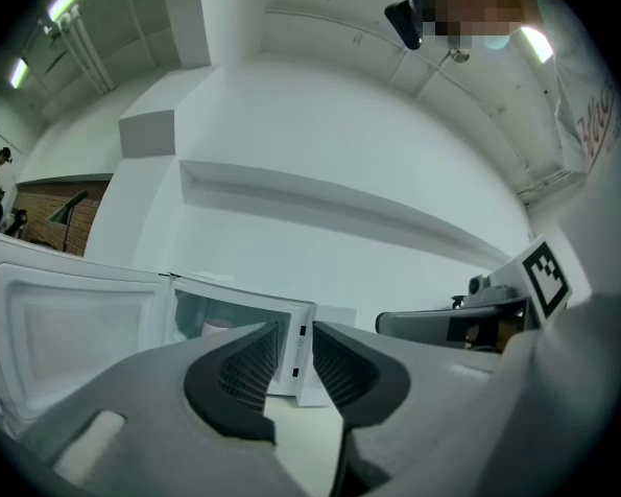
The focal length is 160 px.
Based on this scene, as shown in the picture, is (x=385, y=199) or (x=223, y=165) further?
(x=385, y=199)

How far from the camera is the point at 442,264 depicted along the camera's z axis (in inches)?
35.54

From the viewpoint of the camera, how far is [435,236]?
933mm

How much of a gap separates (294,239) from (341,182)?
13.19 inches

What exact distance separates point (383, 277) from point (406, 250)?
0.780 feet

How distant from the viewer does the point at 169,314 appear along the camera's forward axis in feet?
0.888

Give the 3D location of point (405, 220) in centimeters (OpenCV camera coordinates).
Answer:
(56.6, -16.2, 85.7)

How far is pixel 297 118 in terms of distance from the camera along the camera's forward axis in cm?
68.9

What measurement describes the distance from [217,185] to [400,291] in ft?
3.708

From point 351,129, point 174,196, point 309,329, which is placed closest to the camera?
point 309,329

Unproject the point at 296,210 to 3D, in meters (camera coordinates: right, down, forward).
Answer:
(-0.067, -0.189, 0.762)

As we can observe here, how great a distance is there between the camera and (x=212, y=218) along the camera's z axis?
0.670 m

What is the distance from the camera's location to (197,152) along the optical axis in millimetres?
546

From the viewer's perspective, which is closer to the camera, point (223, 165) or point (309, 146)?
point (223, 165)

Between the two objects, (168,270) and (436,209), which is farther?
(436,209)

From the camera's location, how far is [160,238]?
0.519 metres

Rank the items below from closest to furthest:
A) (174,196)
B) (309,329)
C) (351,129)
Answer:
1. (309,329)
2. (174,196)
3. (351,129)

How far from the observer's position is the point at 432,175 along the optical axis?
0.806 meters

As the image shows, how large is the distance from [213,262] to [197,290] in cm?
38.5

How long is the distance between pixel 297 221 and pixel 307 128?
0.484 m

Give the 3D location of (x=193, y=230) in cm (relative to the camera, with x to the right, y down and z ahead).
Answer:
(-55.9, -8.6, 64.0)

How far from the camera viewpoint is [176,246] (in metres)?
0.607

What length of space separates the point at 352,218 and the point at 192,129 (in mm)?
940
